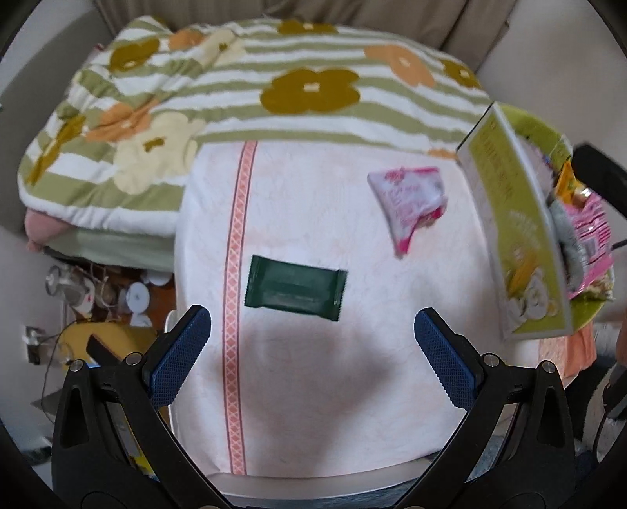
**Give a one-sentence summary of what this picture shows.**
A gripper's two open fingers are seen from above a cloth-covered surface with a couple of wrapped packets, beside bedding and an open container of packets.

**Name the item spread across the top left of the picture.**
A striped floral quilt

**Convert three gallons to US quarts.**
Three US gallons is equal to 12 US quarts.

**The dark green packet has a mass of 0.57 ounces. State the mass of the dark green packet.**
The dark green packet has a mass of 0.57 ounces.

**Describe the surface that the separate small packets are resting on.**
They are resting on a pale cloth with a patterned reddish stripe.

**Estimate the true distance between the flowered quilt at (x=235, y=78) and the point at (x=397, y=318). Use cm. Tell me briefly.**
About 79.5 centimetres, straight-line.

